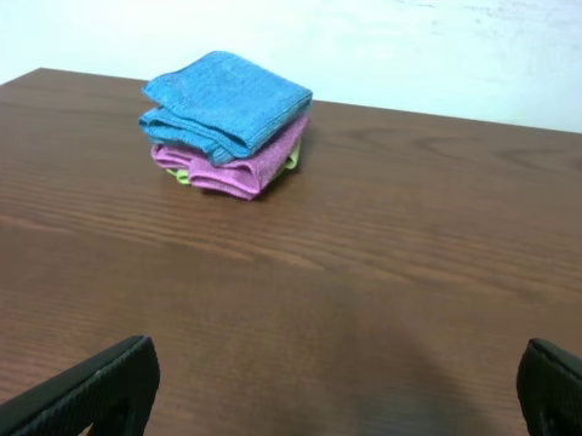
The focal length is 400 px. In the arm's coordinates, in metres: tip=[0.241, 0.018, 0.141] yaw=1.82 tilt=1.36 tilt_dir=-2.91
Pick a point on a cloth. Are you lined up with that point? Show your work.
Cloth: at (228, 102)
Spot straight below the gripper: below the picture
Offset right in the picture ≈ -0.097 m
Offset up in the picture ≈ 0.312 m
Picture right, in the arm's axes = (cos(yaw), sin(yaw)) = (cos(1.82), sin(1.82)) = (-0.247, 0.969)
Picture up, in the arm's axes = (-sin(yaw), cos(yaw)) = (-0.969, -0.247)
Move = offset right · picture right + offset up · picture up = -0.097 · (-0.247, 0.969) + 0.312 · (-0.969, -0.247) = (-0.278, -0.171) m
Target = tip + move = (0.241, 0.018) + (-0.278, -0.171) = (-0.037, -0.153) m
Length of the move = √((-0.278)² + (-0.171)²) = 0.326 m
Lined up (within 0.02 m)? 0.326 ≥ 0.02, so no
